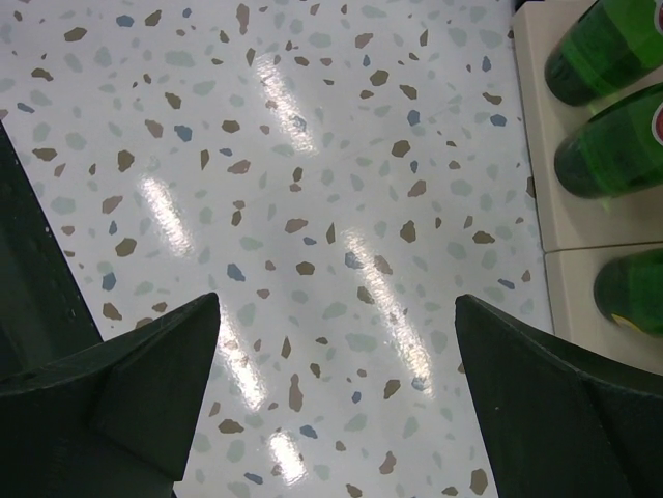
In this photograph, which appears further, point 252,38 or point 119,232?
point 252,38

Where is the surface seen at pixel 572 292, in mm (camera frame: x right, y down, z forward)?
(198, 31, 344)

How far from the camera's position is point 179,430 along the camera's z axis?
114 millimetres

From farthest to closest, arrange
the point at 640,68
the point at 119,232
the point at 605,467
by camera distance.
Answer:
the point at 119,232
the point at 640,68
the point at 605,467

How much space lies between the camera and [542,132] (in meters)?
0.358

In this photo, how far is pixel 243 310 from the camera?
0.351 metres

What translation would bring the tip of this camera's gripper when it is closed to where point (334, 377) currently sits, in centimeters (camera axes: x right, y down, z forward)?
(-0.3, 8.7, 20.1)

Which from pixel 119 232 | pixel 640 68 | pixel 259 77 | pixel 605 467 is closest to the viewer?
pixel 605 467

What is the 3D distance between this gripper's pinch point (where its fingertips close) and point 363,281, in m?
0.212

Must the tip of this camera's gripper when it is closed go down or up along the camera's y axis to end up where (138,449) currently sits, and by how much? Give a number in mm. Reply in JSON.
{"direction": "down", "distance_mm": 26}

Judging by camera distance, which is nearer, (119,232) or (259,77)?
(119,232)

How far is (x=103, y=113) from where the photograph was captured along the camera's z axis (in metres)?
0.362

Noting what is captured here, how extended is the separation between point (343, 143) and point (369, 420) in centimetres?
24.6

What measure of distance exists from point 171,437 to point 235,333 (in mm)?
245

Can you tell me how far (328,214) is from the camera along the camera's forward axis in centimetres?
36.5

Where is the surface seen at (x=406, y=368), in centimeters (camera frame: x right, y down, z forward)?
(5.8, 9.9, 35.4)

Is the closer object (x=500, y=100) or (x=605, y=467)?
(x=605, y=467)

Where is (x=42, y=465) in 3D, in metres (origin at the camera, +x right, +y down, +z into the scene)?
(-0.047, 0.033, 0.064)

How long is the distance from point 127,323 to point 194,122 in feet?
0.607

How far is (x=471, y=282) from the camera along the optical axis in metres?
0.366

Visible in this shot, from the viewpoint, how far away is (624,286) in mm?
312

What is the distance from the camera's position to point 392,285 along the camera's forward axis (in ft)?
1.186

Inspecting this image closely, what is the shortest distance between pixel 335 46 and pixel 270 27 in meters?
0.063

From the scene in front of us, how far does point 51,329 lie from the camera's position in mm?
335

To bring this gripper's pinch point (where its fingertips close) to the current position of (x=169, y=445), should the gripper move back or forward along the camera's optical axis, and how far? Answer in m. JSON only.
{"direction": "back", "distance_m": 0.043}

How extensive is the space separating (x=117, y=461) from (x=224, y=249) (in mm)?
283

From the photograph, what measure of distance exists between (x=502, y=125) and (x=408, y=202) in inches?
4.73
